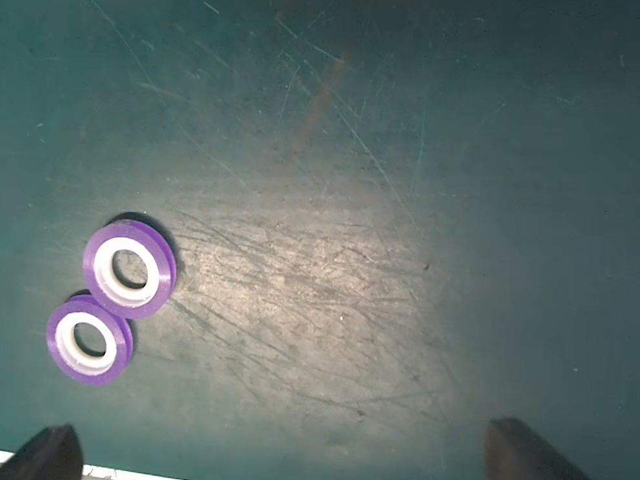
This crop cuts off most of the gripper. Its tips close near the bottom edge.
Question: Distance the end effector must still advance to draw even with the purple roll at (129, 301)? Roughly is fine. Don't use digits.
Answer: One hundred forty-two millimetres

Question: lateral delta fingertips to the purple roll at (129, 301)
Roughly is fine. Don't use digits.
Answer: Eighty-four millimetres left

